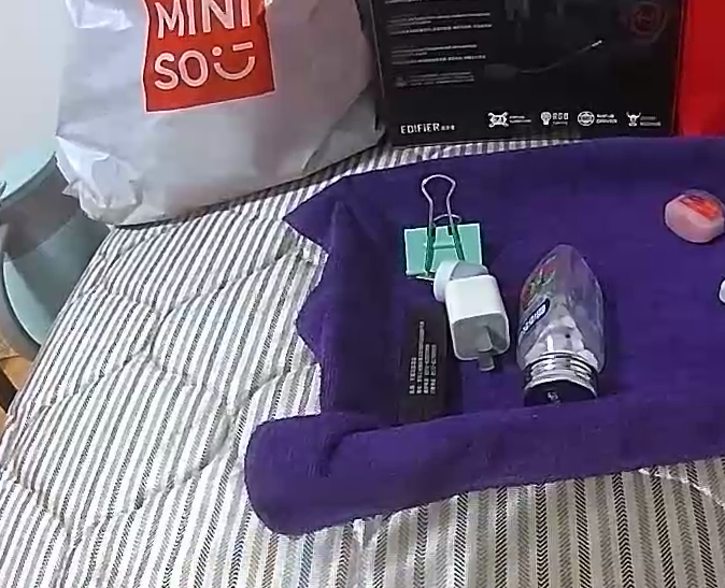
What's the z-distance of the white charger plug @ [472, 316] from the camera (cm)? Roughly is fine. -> About 29 cm.
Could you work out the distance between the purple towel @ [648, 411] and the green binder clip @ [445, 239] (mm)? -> About 160 mm.
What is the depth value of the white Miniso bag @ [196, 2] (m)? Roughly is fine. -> About 0.37 m.
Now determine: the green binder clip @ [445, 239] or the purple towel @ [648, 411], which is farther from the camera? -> The green binder clip.
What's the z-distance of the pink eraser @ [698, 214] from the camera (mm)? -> About 334 mm.
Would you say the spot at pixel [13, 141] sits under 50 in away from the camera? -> Yes.
